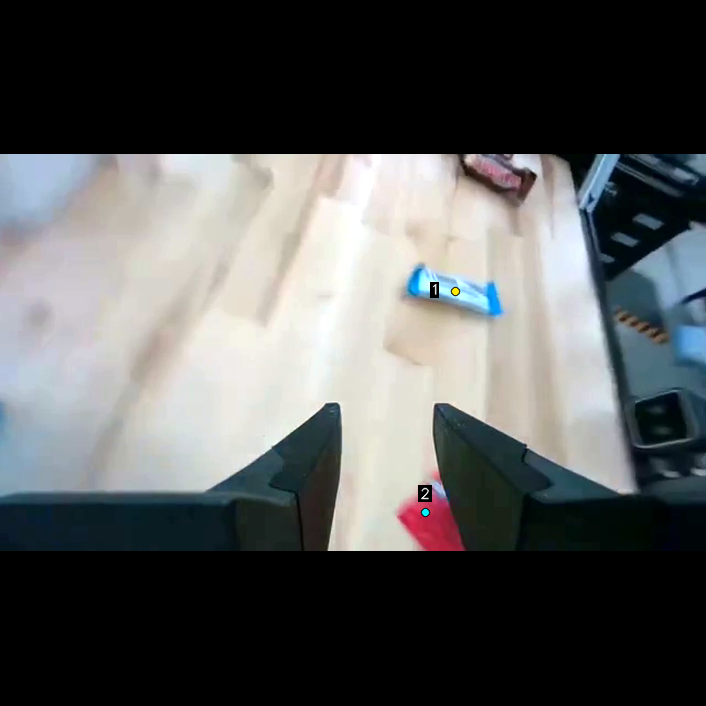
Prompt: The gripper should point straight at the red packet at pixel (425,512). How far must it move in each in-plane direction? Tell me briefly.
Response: You'd go 3.3 cm to the right and 11.5 cm down.

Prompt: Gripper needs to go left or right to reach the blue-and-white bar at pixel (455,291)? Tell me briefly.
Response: Hmm, right.

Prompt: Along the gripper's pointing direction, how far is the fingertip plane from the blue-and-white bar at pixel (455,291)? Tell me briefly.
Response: The blue-and-white bar at pixel (455,291) is 21.2 cm ahead.

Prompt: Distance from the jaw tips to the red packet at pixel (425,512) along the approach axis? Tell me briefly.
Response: 8.1 cm from the fingertips.

